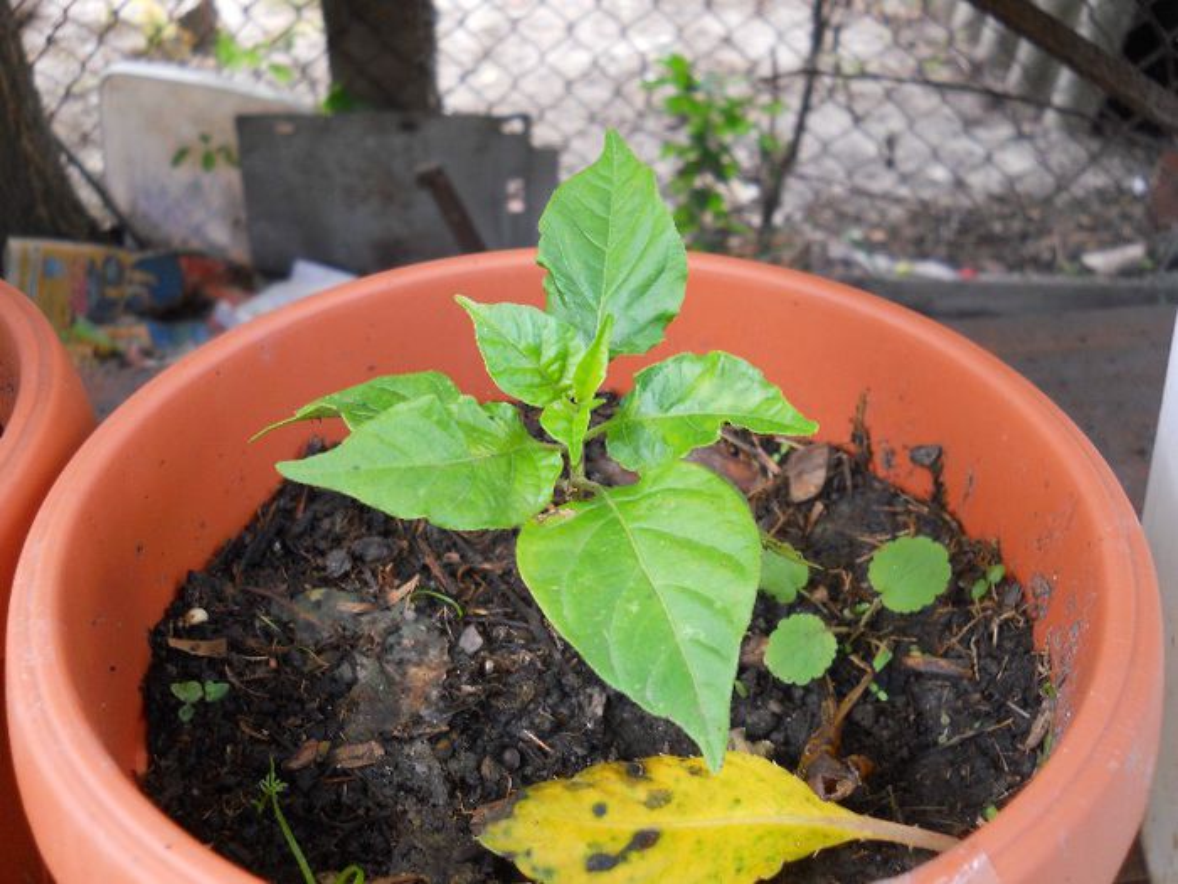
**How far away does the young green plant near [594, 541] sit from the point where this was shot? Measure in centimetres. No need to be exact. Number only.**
45

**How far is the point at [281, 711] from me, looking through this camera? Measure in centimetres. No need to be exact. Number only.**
52

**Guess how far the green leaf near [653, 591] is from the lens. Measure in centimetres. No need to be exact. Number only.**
43

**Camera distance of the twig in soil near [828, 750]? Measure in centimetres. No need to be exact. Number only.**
51

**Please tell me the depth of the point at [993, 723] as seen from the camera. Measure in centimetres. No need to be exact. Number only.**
51

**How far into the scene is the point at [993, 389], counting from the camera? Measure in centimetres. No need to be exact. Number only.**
53

